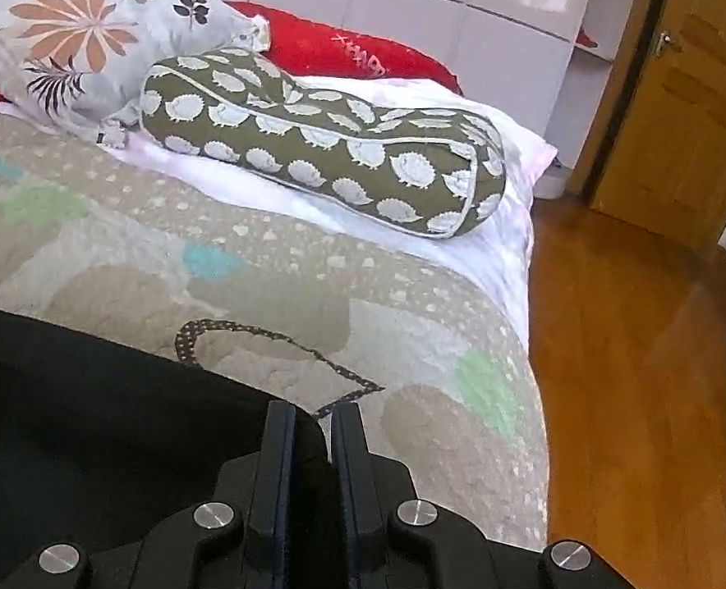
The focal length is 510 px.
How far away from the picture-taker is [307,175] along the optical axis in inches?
19.78

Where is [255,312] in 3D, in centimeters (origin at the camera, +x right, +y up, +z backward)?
(-7.5, -1.3, -34.9)

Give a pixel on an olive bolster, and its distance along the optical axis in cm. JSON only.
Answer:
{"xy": [330, 139], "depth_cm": 49.3}

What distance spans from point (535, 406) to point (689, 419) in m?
1.182

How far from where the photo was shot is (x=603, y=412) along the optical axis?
1185 mm

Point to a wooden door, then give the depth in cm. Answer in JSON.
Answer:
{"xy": [708, 82], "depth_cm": 189.9}

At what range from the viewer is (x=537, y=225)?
199.6cm

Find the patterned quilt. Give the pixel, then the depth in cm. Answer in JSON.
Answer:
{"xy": [232, 262], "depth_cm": 39.5}

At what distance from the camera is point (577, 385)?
4.109 ft

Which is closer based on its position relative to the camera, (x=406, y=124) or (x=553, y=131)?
(x=406, y=124)

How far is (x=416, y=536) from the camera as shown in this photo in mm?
73

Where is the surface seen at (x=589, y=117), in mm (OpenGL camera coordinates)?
(1145, 864, -2237)

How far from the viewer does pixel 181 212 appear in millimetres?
448

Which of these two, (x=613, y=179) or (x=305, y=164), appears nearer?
(x=305, y=164)

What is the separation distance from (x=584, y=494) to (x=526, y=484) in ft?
2.520

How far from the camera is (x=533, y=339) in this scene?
1.365 meters

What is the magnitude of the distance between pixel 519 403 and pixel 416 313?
0.114 m

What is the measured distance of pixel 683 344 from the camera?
155.6 centimetres

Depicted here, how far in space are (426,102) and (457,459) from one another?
796 millimetres

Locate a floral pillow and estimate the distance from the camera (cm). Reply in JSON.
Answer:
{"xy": [84, 41], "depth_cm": 53.1}
